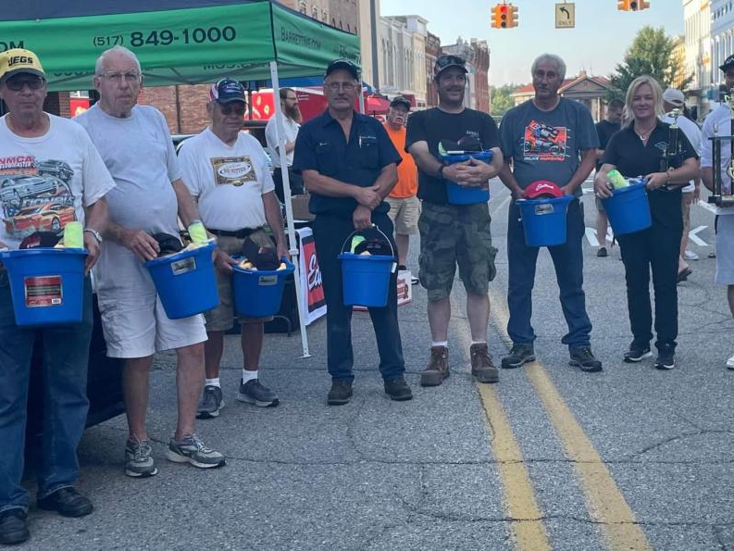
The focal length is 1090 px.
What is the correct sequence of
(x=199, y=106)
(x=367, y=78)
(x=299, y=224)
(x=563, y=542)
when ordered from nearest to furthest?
1. (x=563, y=542)
2. (x=299, y=224)
3. (x=199, y=106)
4. (x=367, y=78)

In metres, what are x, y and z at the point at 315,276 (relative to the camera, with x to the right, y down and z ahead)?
(-0.47, 0.01, 9.91)

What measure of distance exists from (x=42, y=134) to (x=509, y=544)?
2.62 metres

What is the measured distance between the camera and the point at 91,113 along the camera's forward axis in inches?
211

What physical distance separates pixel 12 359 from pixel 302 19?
5144 mm

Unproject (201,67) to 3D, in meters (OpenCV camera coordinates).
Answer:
(-1.31, -1.65, 8.68)

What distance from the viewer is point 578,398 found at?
6.67m

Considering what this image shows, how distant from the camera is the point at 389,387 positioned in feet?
22.3

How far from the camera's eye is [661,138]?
7.42 meters

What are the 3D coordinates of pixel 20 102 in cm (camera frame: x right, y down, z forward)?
(-146, -73, 465)

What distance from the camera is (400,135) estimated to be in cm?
1177

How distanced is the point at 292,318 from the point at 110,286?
4130mm

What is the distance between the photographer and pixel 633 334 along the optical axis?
25.6 ft

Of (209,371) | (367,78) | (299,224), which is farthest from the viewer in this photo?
(367,78)

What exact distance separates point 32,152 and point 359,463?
7.09ft

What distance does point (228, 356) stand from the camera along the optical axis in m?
8.63

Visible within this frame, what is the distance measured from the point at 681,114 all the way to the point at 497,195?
803 inches

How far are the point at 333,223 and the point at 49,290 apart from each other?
2.52m

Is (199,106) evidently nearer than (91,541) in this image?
No

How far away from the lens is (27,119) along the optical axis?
468 centimetres

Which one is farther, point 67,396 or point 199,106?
point 199,106

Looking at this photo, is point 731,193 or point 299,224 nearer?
point 731,193

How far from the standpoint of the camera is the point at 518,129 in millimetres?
7384
